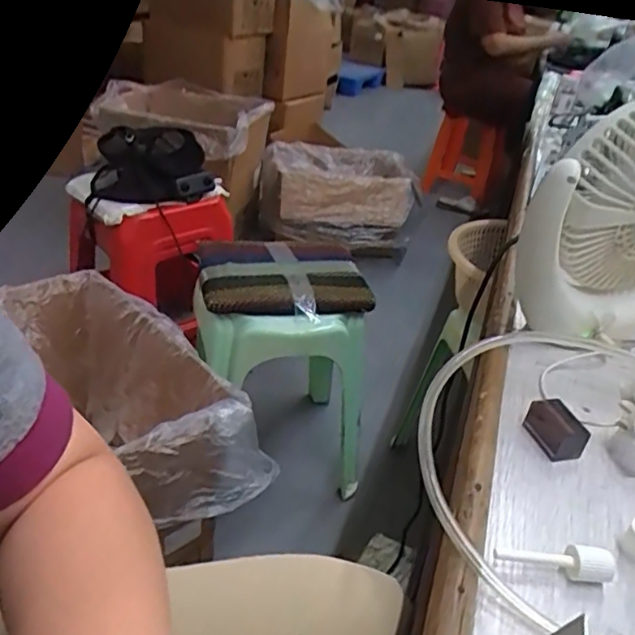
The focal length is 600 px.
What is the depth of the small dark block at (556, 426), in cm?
42.7
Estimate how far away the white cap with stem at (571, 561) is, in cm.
33.1
